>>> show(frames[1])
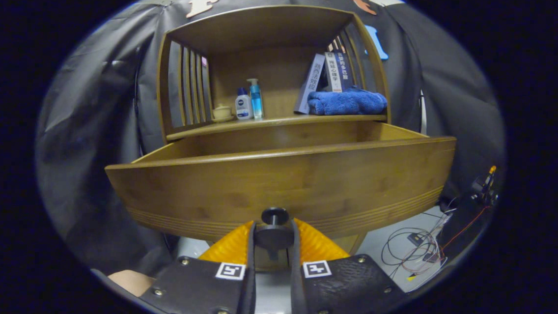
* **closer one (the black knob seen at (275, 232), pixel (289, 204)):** black knob seen at (275, 232)
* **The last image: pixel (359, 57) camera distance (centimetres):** 34
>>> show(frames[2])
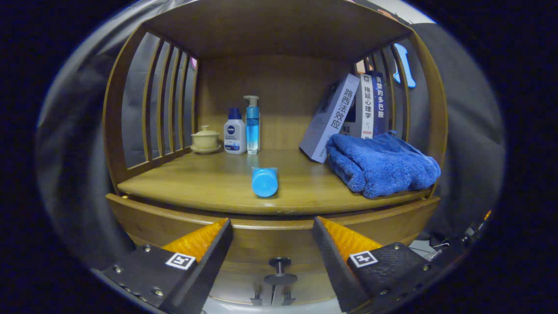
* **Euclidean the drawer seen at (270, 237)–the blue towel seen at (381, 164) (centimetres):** 16
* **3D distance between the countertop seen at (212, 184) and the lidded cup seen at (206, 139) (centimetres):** 24
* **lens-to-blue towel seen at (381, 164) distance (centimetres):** 18
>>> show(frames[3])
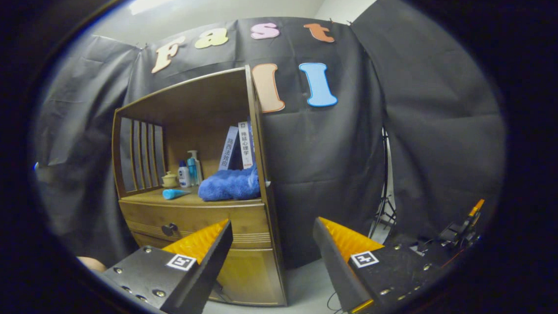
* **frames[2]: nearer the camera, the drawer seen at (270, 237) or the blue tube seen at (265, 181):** drawer
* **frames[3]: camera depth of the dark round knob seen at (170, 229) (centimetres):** 30
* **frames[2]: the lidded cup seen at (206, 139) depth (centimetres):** 40
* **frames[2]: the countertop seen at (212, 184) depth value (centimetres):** 22
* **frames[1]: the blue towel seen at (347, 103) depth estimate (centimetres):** 30
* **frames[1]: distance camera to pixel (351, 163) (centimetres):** 15
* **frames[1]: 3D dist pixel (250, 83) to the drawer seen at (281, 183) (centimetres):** 61
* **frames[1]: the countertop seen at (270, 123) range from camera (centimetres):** 32
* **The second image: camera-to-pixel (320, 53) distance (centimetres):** 40
